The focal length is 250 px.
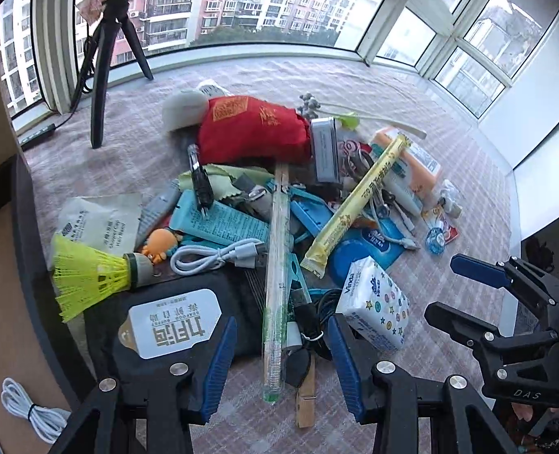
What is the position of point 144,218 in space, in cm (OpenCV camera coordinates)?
(-11.8, -1.0, 19.7)

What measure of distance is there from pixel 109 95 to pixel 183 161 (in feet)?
0.723

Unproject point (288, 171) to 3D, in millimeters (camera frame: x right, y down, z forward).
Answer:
(9, -54, 240)

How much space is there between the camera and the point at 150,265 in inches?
6.60

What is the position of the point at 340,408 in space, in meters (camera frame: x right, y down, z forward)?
(0.050, 0.146, 0.161)

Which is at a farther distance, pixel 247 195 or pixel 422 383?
pixel 247 195

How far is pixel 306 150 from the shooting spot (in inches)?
9.09

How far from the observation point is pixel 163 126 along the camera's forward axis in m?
0.276

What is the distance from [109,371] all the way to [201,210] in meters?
0.142

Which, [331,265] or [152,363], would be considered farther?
[331,265]

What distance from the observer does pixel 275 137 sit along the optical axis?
0.220m

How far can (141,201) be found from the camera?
0.200 m

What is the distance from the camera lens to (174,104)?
0.228 meters

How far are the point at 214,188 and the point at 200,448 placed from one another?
21.0 centimetres

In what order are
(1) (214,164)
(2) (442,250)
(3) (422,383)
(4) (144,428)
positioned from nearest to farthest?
(3) (422,383), (4) (144,428), (1) (214,164), (2) (442,250)

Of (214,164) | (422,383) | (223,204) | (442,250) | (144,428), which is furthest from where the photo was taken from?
(442,250)

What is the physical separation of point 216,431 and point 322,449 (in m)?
0.086

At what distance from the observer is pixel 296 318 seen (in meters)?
0.171

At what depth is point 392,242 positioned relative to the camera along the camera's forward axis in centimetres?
26.7

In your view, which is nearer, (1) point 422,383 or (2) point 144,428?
(1) point 422,383

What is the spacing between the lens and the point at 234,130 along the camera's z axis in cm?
22.3

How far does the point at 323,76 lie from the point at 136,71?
0.397 metres

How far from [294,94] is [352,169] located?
222 millimetres
